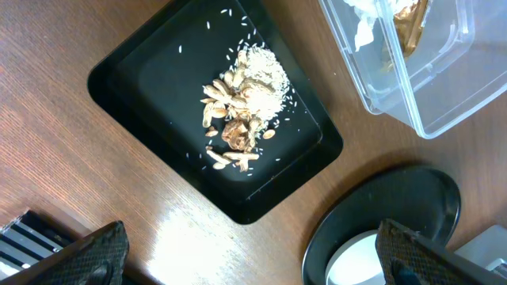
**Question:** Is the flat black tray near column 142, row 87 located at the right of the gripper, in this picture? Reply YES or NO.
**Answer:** NO

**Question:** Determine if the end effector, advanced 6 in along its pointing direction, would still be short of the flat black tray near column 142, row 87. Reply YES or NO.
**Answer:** YES

